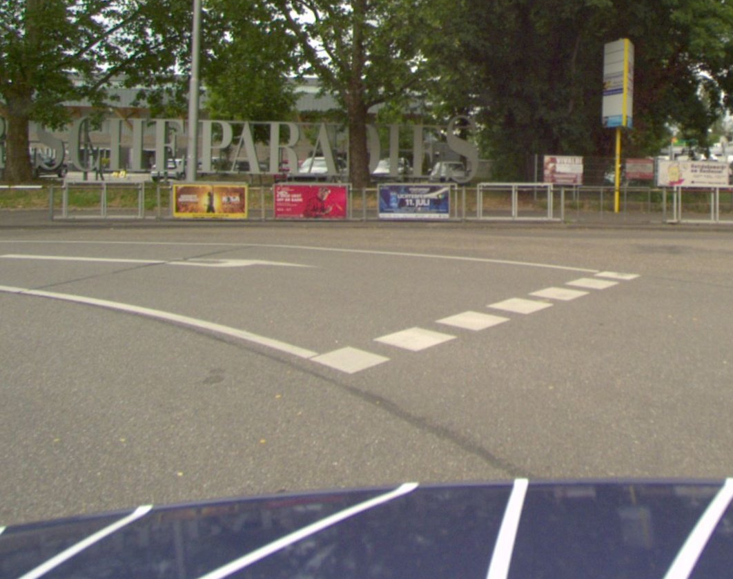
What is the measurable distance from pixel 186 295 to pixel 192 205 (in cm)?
972

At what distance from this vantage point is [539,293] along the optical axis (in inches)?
296

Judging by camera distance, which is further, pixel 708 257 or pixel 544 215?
pixel 544 215

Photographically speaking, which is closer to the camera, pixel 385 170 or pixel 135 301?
pixel 135 301

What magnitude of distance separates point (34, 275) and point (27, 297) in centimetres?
170

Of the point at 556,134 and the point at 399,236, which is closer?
the point at 399,236

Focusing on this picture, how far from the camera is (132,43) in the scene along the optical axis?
2617 cm

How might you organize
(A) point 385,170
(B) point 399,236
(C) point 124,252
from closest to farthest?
1. (C) point 124,252
2. (B) point 399,236
3. (A) point 385,170

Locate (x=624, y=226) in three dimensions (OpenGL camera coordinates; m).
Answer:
(6.66, 1.47, -15.15)

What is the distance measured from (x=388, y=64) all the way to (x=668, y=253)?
9891mm

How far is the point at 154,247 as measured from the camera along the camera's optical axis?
12.9 metres

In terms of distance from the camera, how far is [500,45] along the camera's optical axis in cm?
1856

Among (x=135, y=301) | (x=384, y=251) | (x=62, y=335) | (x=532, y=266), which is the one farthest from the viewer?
(x=384, y=251)

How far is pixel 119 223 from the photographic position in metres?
18.1

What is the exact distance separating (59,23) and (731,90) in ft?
74.6

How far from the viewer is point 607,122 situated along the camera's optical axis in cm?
1699

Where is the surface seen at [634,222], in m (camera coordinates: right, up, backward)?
(7.24, 1.66, -15.85)

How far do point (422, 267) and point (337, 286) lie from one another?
172 cm

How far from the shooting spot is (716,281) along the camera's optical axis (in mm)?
7710

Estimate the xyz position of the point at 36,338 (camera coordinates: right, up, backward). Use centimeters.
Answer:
(-281, -35, -679)

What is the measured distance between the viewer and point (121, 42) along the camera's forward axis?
84.9 ft

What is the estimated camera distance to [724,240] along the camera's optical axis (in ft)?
40.9

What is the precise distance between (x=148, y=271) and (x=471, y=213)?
10.5m
